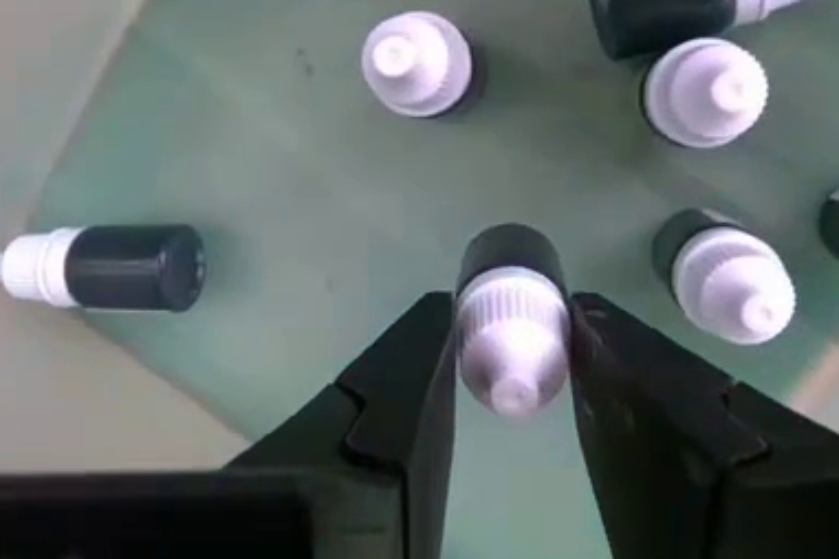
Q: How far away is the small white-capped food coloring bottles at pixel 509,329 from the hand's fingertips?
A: 11 millimeters
